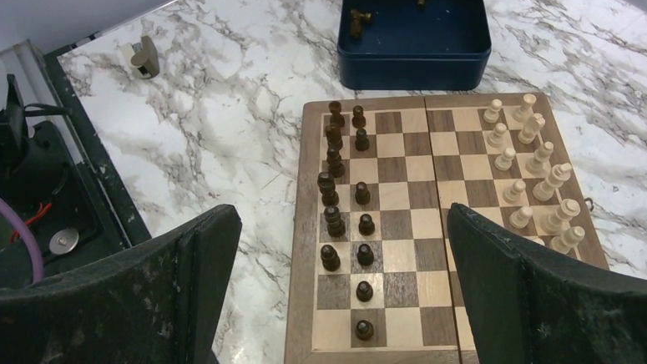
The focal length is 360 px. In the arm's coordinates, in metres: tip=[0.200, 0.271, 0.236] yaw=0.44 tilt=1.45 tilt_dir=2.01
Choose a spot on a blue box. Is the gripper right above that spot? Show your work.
Blue box: pixel (429, 40)
Going straight down, the gripper lands at: (358, 310)
Offset right in the picture ≈ 0.105 m
Offset up in the picture ≈ 0.361 m
Picture right, in the arm's axes = (cos(yaw), sin(yaw)) = (cos(0.44), sin(0.44)) = (0.905, 0.426)
Picture up, in the arm's axes = (-sin(yaw), cos(yaw)) = (-0.426, 0.905)
Move = offset right × picture right + offset up × picture up = 0.105 × (0.905, 0.426) + 0.361 × (-0.426, 0.905) = (-0.059, 0.371) m
New position = tip + move = (0.200, 0.271) + (-0.059, 0.371) = (0.141, 0.642) m
Length of the move = √((-0.059)² + 0.371²) = 0.376 m
Lined up (within 0.02 m)? 0.376 ≥ 0.02, so no
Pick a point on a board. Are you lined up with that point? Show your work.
Board: pixel (424, 168)
Going straight down, the gripper lands at: (358, 310)
Offset right in the picture ≈ 0.071 m
Offset up in the picture ≈ 0.139 m
Picture right, in the arm's axes = (cos(yaw), sin(yaw)) = (cos(0.44), sin(0.44)) = (0.905, 0.426)
Picture up, in the arm's axes = (-sin(yaw), cos(yaw)) = (-0.426, 0.905)
Move = offset right × picture right + offset up × picture up = 0.071 × (0.905, 0.426) + 0.139 × (-0.426, 0.905) = (0.005, 0.156) m
New position = tip + move = (0.200, 0.271) + (0.005, 0.156) = (0.205, 0.427) m
Length of the move = √(0.005² + 0.156²) = 0.156 m
Lined up (within 0.02 m)? 0.156 ≥ 0.02, so no
